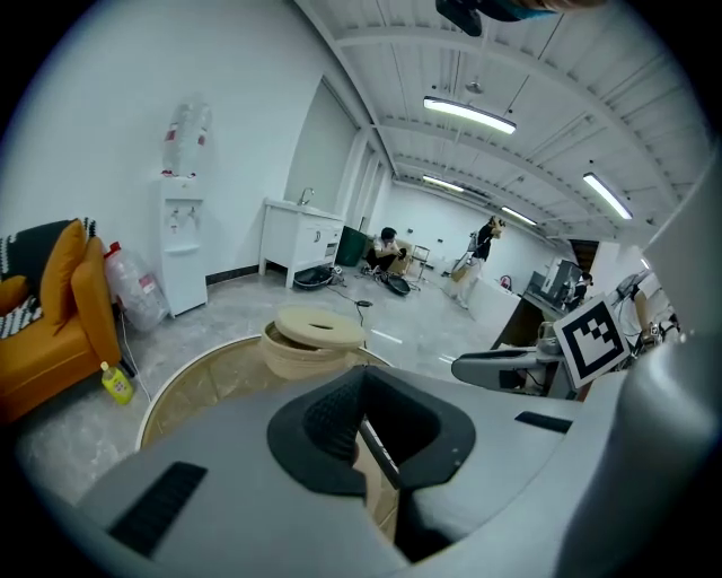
**The surface at (337, 355): less than 3 feet from camera?
1) Yes
2) No**
1

**In this image, which is closer: the surface at (493, 212) or the surface at (323, 177)?
1) the surface at (323, 177)
2) the surface at (493, 212)**
1

**How far away from the viewer does the surface at (424, 279) sit?
1) 7 feet
2) 24 feet
3) 13 feet**
3

**In the actual world, the surface at (229, 218) is how far from the surface at (424, 279)?
1) 6 feet
2) 27 feet
3) 13 feet
4) 3 feet**
3

**need distance the surface at (337, 355) to the surface at (301, 156)
1) 1 foot
2) 8 feet
3) 4 feet
4) 2 feet**
2

**what depth is the surface at (269, 172) at
1) 4 feet
2) 3 feet
3) 7 feet
4) 2 feet**
1

**What is the Euclidean distance between the surface at (269, 172) and the surface at (323, 177)?
1) 4 feet
2) 2 feet**
1

**Which is closer to the camera if you compare the surface at (229, 218) and the surface at (301, 156)?
1) the surface at (301, 156)
2) the surface at (229, 218)**
2

